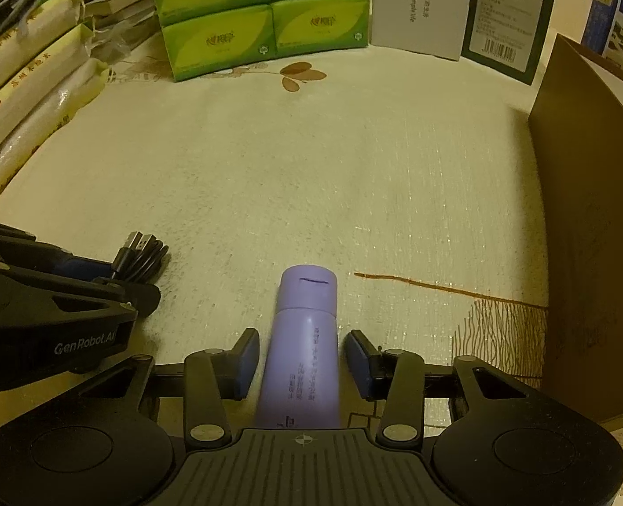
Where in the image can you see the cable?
(141, 256)

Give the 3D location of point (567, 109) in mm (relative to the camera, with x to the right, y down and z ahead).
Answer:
(209, -118, 188)

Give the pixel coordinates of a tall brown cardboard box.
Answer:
[590,241]

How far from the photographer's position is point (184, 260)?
19.1cm

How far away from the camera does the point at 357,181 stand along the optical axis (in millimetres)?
231

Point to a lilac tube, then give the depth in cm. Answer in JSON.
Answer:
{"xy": [306, 307], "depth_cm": 13.2}

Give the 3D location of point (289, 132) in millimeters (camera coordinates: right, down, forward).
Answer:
(-18, -103, 268)

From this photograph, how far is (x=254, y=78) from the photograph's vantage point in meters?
0.337

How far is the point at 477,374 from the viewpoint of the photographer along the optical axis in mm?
80

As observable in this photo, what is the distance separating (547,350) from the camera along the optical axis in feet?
0.489

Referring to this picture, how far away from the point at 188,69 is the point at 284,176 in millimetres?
240

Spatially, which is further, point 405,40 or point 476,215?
point 405,40

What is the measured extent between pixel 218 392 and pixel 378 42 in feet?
1.582

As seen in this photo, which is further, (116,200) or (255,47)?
(255,47)

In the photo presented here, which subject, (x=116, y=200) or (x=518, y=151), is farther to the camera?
(x=518, y=151)

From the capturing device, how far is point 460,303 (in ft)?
0.566

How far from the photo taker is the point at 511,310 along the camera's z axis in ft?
0.551

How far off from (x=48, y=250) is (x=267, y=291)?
0.402ft

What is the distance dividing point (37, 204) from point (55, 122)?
17.3cm

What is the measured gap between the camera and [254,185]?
0.229 m
